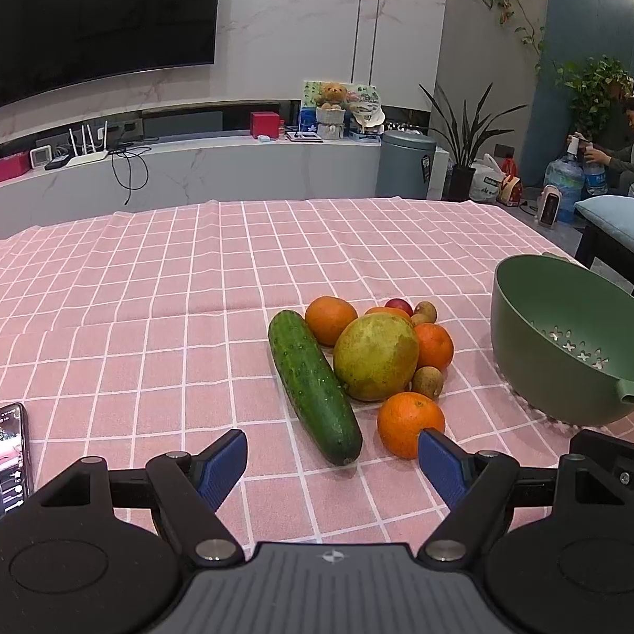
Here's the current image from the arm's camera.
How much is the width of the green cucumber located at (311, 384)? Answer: 35 mm
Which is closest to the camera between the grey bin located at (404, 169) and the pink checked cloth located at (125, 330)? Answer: The pink checked cloth is closer.
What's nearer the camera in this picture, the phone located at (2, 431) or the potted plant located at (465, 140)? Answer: Looks like the phone.
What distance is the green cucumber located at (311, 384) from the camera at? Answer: I'd say 254 mm.
